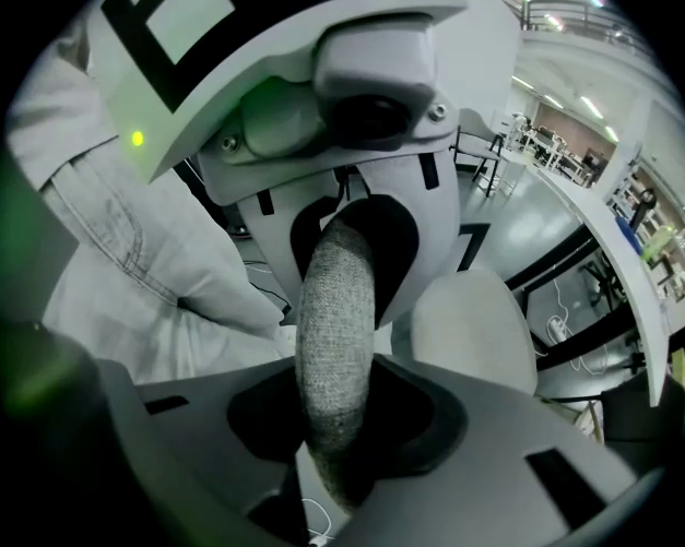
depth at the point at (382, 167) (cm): 7.3
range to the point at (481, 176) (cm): 148.4
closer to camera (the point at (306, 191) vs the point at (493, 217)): point at (306, 191)
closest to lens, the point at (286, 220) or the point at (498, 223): point at (286, 220)
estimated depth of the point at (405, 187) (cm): 7.7
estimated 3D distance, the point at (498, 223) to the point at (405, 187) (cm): 192.1
